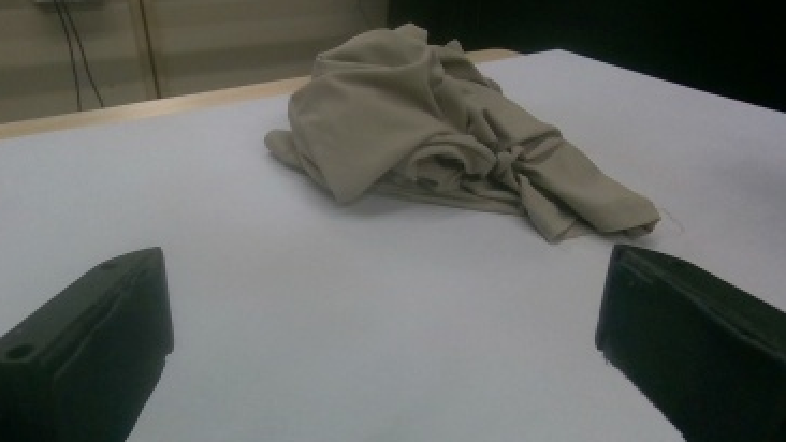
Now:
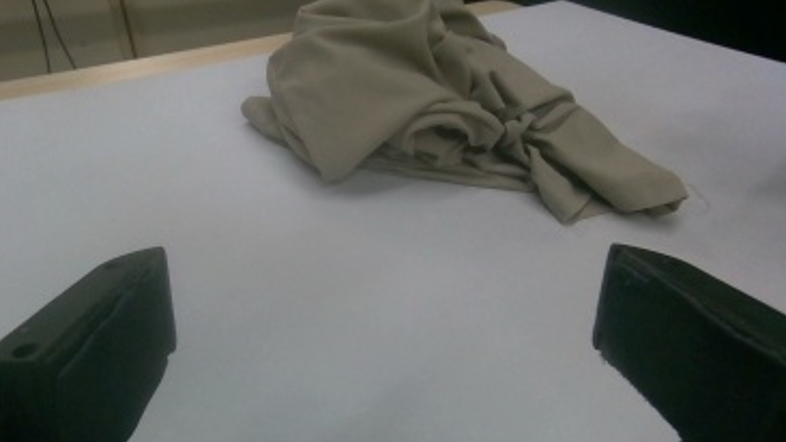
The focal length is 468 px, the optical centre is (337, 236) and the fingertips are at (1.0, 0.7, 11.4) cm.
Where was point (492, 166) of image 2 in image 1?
[486, 192]
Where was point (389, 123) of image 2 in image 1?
[395, 152]
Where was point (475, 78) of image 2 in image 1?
[471, 115]
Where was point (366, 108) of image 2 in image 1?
[374, 139]
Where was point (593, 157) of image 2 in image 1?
[577, 185]
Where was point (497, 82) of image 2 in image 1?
[489, 119]
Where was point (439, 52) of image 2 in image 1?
[439, 93]
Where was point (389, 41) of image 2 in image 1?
[396, 83]
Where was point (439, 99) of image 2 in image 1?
[438, 132]
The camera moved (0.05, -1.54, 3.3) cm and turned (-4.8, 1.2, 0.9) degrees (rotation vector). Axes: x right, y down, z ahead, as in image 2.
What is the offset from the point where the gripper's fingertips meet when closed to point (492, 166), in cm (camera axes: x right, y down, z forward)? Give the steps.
In image 1: (486, 192)
Lens distortion: small
Without the rotation = (486, 192) rotated by (4.8, -1.2, -0.9) degrees = (476, 150)
Parallax in x = 476 − 492 = -16 px
Pixels from centre = 476 − 337 = 139 px
Depth = (focal length × move right − pixels from centre × move ahead) / parallax = (468 × 0.05 − 139 × 3.3) / (-16) = (23.4 − 458.7) / (-16) = -435.3 / (-16) = 27.2 cm
Right of the camera = (x − centre x) × depth / focal length = (492 − 337) × 27.2 / 468 = 9.0 cm
Down from the camera = (y − centre y) × depth / focal length = (166 − 236) × 27.2 / 468 = -4.1 cm
Offset = (right, down, depth) − fingertips = (9.0, -4.1, 27.2) − (1.0, 0.7, 11.4) = (8.0, -4.8, 15.8) cm
Would the fingertips close on that exact spot? no
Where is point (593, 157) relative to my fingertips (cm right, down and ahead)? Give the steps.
In image 1: (577, 185)
Lens distortion: small
Without the rotation = (577, 185) rotated by (4.8, -1.2, -0.9) degrees = (567, 142)
Parallax in x = 567 − 593 = -26 px
Pixels from centre = 567 − 337 = 230 px
Depth = (focal length × move right − pixels from centre × move ahead) / parallax = (468 × 0.05 − 230 × 3.3) / (-26) = (23.4 − 759) / (-26) = -735.6 / (-26) = 28.3 cm
Right of the camera = (x − centre x) × depth / focal length = (593 − 337) × 28.3 / 468 = 15.5 cm
Down from the camera = (y − centre y) × depth / focal length = (157 − 236) × 28.3 / 468 = -4.8 cm
Offset = (right, down, depth) − fingertips = (15.5, -4.8, 28.3) − (1.0, 0.7, 11.4) = (14.5, -5.5, 16.9) cm
Would the fingertips close on that exact spot? no
